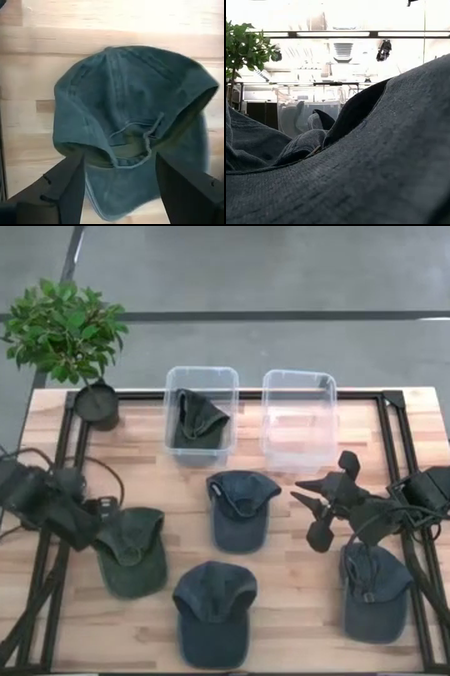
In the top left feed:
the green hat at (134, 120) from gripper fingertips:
173 millimeters
